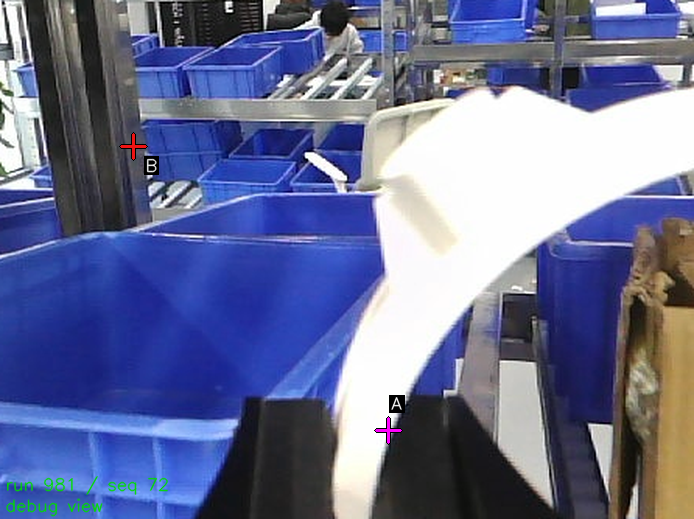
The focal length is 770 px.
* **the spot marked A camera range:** 10 centimeters
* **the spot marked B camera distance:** 104 centimeters
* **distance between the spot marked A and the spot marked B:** 100 centimeters
